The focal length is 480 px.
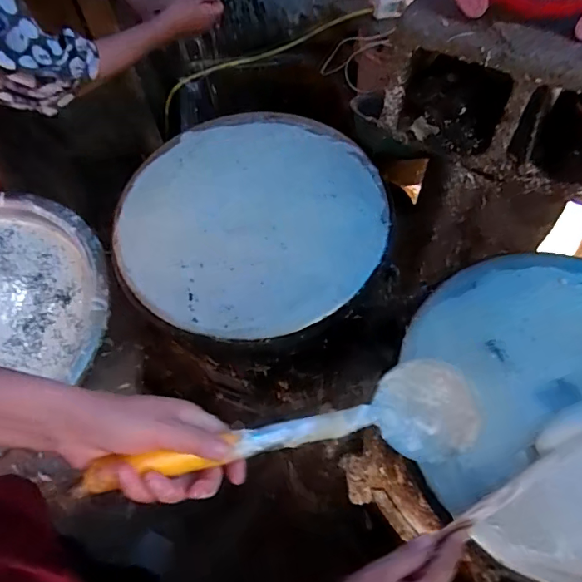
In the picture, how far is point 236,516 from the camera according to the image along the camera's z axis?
1.23m

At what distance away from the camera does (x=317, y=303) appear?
1.993 feet

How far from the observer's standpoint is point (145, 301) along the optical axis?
2.037ft

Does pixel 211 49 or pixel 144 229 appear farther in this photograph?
pixel 211 49

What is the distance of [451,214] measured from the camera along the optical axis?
34.07 inches

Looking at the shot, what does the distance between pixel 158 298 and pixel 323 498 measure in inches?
33.79

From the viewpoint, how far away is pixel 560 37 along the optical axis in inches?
25.70

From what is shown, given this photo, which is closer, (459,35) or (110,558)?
(459,35)

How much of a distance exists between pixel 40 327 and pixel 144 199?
0.29 meters

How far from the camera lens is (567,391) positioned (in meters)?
0.54

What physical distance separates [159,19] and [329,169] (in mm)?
472

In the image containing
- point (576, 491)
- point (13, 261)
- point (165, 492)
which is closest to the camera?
point (165, 492)

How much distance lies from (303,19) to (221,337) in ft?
3.07

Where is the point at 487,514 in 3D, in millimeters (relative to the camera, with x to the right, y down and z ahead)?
(193, 219, 473)

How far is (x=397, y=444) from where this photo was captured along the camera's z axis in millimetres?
476

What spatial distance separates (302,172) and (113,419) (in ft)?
1.45

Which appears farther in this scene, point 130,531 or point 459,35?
point 130,531

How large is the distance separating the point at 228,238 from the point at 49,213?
1.356ft

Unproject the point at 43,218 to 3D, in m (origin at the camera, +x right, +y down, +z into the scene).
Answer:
(-0.448, -0.132, 0.873)

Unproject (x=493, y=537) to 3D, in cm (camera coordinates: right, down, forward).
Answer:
(20.3, 24.7, 48.4)

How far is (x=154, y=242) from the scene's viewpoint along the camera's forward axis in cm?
65.9

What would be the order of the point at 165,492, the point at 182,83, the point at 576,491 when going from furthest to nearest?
the point at 182,83 → the point at 576,491 → the point at 165,492

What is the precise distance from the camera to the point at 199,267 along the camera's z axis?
0.63m
